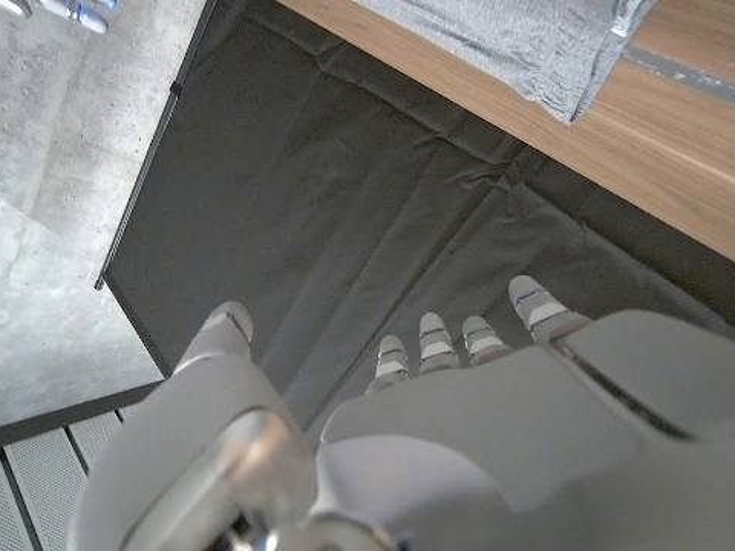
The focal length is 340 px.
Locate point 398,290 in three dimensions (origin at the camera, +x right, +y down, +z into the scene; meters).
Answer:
(0.050, 0.024, 0.581)

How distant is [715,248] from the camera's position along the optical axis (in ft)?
1.441

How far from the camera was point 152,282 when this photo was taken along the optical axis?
0.839m

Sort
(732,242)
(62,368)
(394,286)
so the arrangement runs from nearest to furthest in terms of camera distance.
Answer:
(732,242), (394,286), (62,368)

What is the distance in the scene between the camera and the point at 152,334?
830mm

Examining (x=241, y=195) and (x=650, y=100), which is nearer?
(x=650, y=100)

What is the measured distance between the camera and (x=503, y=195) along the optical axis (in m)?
0.532

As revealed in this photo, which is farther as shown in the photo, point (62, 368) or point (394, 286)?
point (62, 368)

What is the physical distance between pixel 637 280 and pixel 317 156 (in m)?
0.524

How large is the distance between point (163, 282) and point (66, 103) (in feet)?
1.430

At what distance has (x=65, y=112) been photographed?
0.752 meters

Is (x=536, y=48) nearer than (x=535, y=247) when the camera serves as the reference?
Yes

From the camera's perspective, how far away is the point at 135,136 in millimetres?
899

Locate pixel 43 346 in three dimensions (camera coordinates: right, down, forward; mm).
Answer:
(-1070, 216, 1010)

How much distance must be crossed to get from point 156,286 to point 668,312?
0.991 meters

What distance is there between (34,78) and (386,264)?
846mm

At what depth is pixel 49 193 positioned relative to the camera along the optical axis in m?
0.808

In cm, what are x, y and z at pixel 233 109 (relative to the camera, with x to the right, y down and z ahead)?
(-30.4, -34.2, 75.2)

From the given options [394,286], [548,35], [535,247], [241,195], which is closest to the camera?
[548,35]

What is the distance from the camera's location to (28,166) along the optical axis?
0.748m

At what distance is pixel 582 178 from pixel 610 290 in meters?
0.143

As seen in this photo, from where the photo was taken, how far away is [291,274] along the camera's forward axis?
664 millimetres

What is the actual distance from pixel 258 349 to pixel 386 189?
39.4 centimetres
